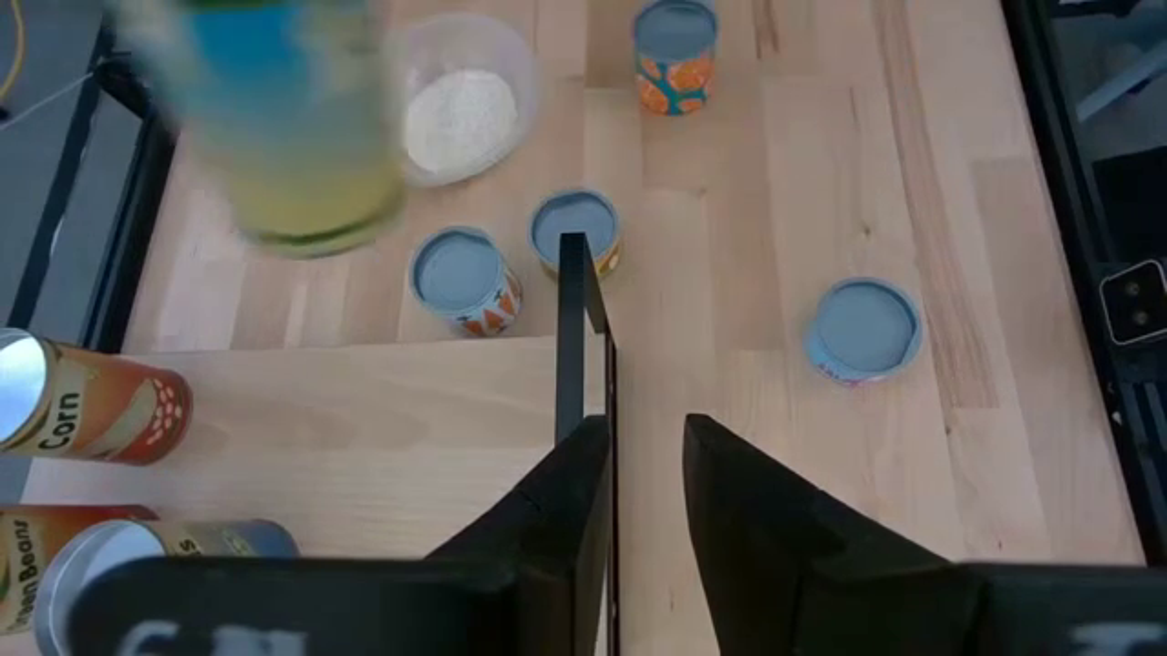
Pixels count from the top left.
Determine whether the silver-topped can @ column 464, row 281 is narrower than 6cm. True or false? False
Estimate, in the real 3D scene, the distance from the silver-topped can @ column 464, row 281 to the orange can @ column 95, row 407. 22.0cm
